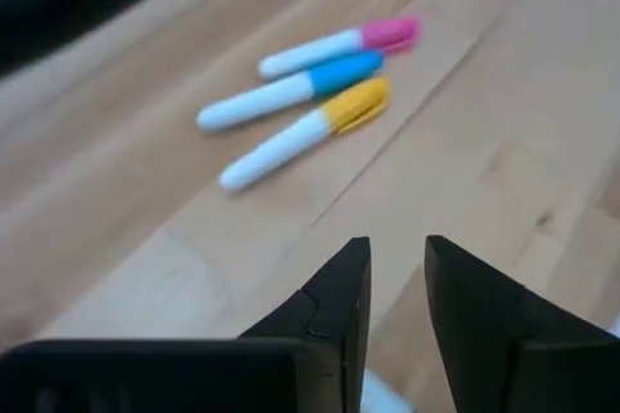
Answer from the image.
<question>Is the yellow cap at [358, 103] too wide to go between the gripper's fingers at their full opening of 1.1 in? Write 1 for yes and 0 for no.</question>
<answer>0</answer>
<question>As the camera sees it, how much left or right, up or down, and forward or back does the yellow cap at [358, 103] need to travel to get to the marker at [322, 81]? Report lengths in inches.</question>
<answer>left: 0.6 in; up: 0.4 in; forward: 0.1 in</answer>
